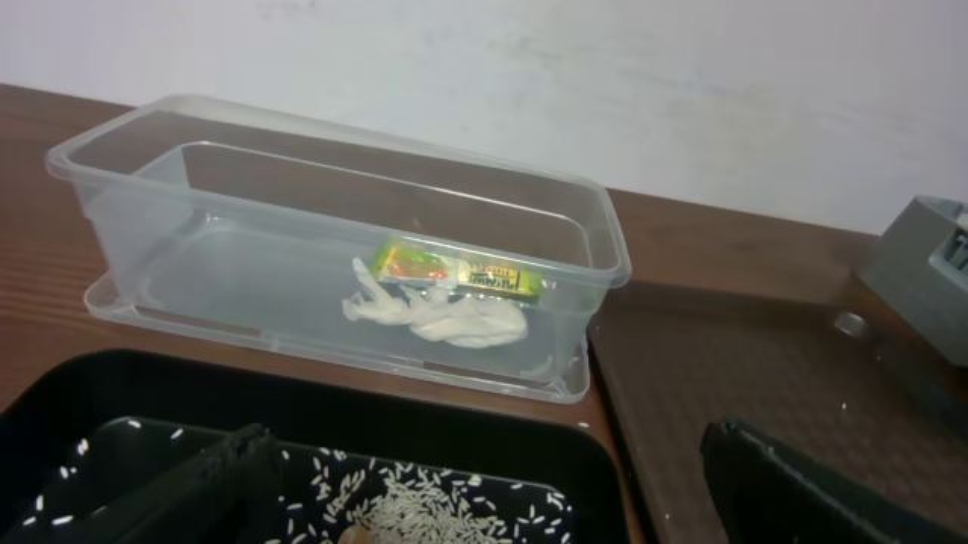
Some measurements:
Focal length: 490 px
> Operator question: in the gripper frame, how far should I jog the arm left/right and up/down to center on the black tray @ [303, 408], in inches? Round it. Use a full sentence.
Move the gripper 4 in to the left and 4 in down.
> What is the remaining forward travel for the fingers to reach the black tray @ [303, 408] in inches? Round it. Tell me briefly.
Approximately 5 in.
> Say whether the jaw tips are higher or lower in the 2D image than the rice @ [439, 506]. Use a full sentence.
In the 2D image, the jaw tips appear higher than the rice @ [439, 506].
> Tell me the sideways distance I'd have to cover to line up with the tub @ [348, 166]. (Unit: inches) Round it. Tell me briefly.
Best guess: 4 in to the left.
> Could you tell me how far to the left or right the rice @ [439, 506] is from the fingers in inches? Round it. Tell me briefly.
Roughly 1 in to the left for the rice @ [439, 506].
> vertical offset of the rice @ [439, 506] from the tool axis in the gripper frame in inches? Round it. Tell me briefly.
Go 5 in down.
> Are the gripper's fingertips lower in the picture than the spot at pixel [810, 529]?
No.
